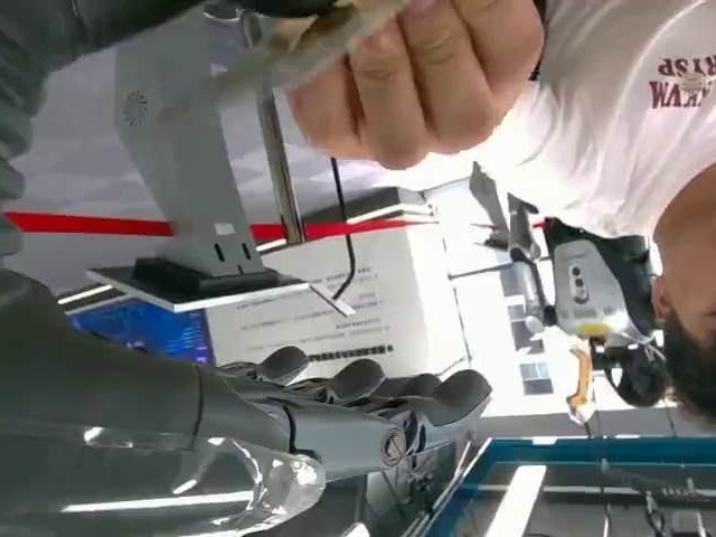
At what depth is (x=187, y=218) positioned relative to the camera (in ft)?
3.84

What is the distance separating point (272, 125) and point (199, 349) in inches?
230.61

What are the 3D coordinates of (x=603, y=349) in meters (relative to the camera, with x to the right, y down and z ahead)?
(0.863, 0.286, 1.719)

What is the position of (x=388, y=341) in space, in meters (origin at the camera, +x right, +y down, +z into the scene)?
(0.349, 0.843, 5.587)

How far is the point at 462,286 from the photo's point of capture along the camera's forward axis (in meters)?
6.13

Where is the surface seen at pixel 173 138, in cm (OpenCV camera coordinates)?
(-45.8, -32.5, 119.1)

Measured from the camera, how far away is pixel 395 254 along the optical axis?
558.9cm

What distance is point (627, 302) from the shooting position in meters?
1.58

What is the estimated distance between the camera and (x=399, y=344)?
551.6 centimetres

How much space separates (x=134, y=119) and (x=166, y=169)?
7.02 inches

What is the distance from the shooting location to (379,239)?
5691mm

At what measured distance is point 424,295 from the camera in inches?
216.31

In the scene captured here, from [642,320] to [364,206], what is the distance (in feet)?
14.12

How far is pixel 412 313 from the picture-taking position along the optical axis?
5.46 m

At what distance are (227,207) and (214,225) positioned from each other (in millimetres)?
78

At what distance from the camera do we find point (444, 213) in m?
6.18
